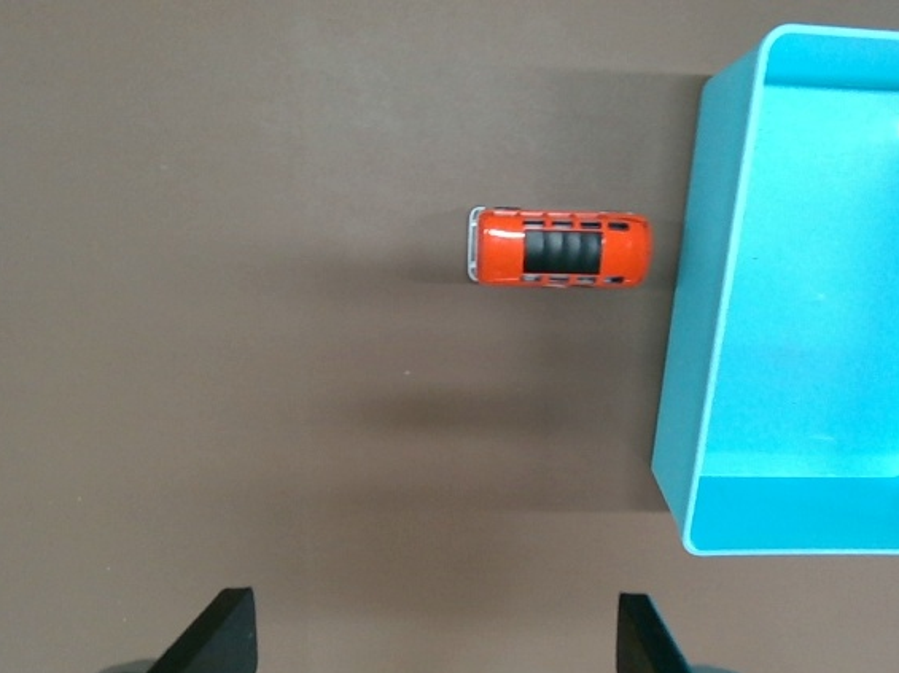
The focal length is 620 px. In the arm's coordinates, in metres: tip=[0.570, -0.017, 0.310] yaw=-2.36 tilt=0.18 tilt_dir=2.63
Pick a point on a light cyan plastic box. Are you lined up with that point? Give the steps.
Light cyan plastic box: pixel (823, 409)
Spot straight below the gripper: (443, 346)
Gap right in the image ≈ 0.304 m
Gap up in the image ≈ -0.058 m
Image right, in the arm's axes = (cos(yaw), sin(yaw)) = (cos(-2.36), sin(-2.36)) = (-0.710, -0.704)
Image up, in the arm's axes = (-sin(yaw), cos(yaw)) = (0.704, -0.710)
Move = gap right × image right + gap up × image up = 0.304 × (-0.710, -0.704) + (-0.058) × (0.704, -0.710) = (-0.257, -0.173) m
Target = tip + move = (0.570, -0.017) + (-0.257, -0.173) = (0.313, -0.190) m
Distance to move = √((-0.257)² + (-0.173)²) = 0.310 m
Lined up (within 0.02 m)? 0.310 ≥ 0.02, so no
